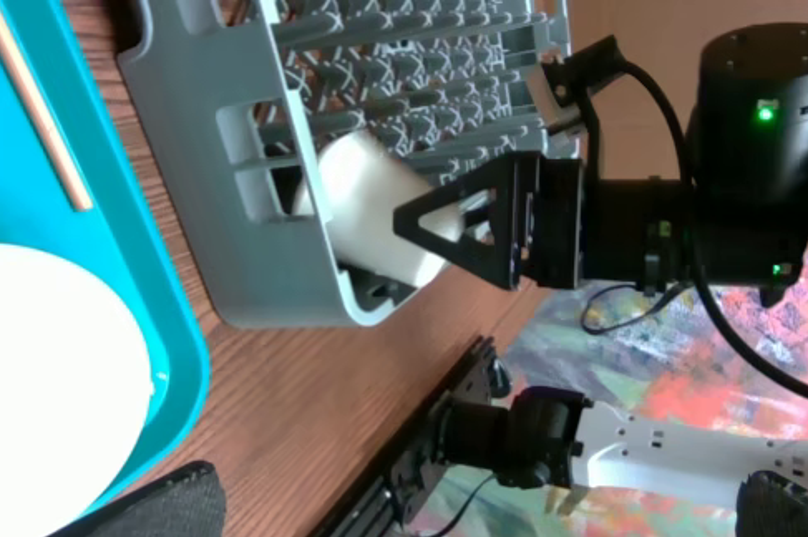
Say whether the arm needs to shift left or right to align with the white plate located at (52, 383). left
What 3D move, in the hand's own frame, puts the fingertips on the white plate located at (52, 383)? 0.190 metres left, 0.064 metres down and 0.124 metres forward
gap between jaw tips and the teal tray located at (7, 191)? 0.266 metres
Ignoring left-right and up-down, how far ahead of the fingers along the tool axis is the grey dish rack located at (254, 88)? 0.207 metres
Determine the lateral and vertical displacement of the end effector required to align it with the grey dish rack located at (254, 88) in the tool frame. 0.110 metres left and 0.050 metres up
